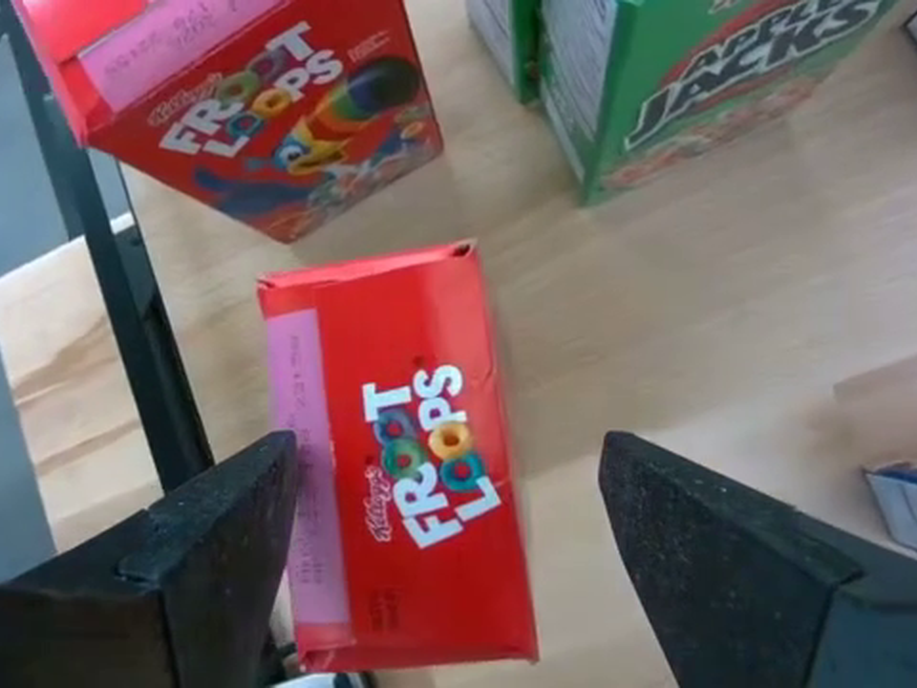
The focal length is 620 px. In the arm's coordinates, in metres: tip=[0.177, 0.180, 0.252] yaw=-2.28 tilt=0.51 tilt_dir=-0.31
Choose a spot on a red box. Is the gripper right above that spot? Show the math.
Red box: pixel (400, 450)
Where the gripper would land: (452, 458)
Offset right in the picture ≈ -0.009 m
Offset up in the picture ≈ 0.001 m
Picture right, in the arm's axes = (cos(yaw), sin(yaw)) = (cos(-2.28), sin(-2.28)) = (-0.651, -0.759)
Picture up, in the arm's axes = (-sin(yaw), cos(yaw)) = (0.759, -0.651)
Move = offset right * picture right + offset up * picture up = -0.009 * (-0.651, -0.759) + 0.001 * (0.759, -0.651) = (0.007, 0.006) m
Goal = tip + move = (0.177, 0.180) + (0.007, 0.006) = (0.184, 0.186) m
Length of the move = sqrt(0.007^2 + 0.006^2) = 0.009 m
Lined up (within 0.02 m)? 0.009 < 0.02, so yes
